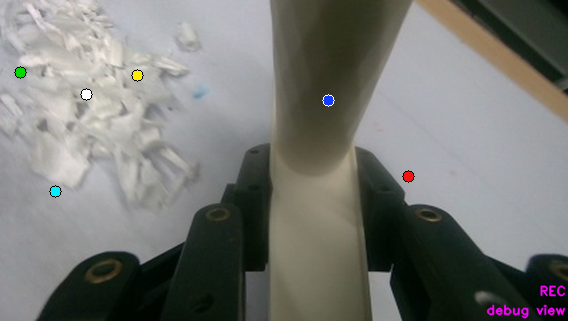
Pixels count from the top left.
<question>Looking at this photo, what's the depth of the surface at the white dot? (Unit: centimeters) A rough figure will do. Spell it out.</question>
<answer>Eighteen centimetres</answer>
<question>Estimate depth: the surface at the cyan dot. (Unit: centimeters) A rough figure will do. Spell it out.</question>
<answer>Fifteen centimetres</answer>
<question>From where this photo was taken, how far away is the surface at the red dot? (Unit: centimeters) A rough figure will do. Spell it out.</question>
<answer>Twenty-two centimetres</answer>
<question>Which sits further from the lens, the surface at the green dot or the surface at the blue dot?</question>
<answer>The surface at the green dot</answer>
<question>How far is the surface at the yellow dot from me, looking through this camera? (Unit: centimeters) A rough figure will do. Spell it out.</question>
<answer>Nineteen centimetres</answer>
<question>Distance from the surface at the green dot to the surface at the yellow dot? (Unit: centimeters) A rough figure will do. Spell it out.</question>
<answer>Six centimetres</answer>
